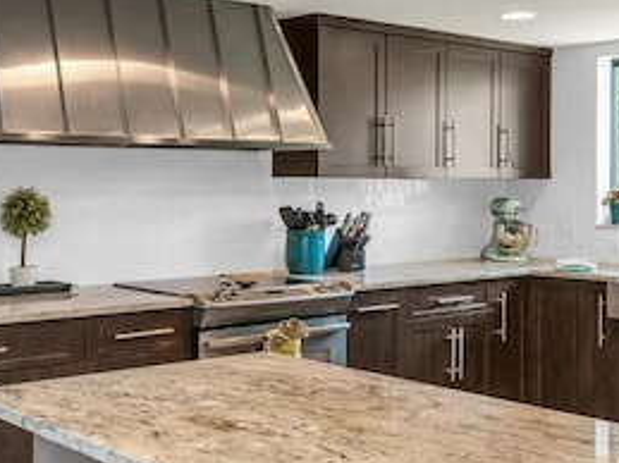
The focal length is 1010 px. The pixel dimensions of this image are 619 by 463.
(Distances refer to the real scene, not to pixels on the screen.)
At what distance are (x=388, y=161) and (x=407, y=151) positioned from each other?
16 cm

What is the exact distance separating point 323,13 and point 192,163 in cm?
97

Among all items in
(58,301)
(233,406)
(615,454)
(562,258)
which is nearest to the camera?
(615,454)

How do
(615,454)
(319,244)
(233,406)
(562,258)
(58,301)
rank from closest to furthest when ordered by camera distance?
(615,454)
(233,406)
(58,301)
(319,244)
(562,258)

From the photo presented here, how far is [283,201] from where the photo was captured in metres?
5.23

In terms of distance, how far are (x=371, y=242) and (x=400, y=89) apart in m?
0.91

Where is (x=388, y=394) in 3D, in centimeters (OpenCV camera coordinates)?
(16, 33, 202)

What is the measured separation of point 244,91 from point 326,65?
0.57 meters

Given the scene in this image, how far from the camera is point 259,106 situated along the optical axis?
4.55 m

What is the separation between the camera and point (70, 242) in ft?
14.5

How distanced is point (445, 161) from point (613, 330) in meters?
1.26

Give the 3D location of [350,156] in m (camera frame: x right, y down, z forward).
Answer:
(0.20, -0.38, 5.08)

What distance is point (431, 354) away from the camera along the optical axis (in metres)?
4.98

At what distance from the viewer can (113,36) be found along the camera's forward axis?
4.09 meters

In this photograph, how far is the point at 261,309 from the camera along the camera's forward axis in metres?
4.13

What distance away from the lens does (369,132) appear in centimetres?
516

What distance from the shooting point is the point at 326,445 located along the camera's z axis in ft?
5.37

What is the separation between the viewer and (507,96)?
588 cm

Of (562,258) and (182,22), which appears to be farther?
(562,258)

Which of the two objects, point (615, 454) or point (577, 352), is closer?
point (615, 454)

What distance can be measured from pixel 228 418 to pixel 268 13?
3220 millimetres

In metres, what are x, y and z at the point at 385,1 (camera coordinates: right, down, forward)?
(0.34, -1.04, 4.52)

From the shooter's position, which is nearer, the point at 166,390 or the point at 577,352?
the point at 166,390
